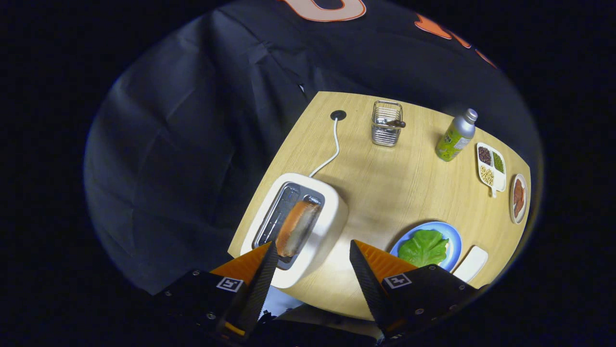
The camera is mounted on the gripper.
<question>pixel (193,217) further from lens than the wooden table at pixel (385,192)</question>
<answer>yep</answer>
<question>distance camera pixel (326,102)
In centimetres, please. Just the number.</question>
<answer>56.0</answer>
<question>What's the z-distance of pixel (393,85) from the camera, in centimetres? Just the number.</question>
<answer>48.2</answer>
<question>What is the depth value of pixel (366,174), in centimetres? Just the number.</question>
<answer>39.5</answer>
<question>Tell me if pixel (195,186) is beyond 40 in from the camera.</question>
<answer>nope</answer>
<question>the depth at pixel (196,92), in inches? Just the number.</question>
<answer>16.4</answer>
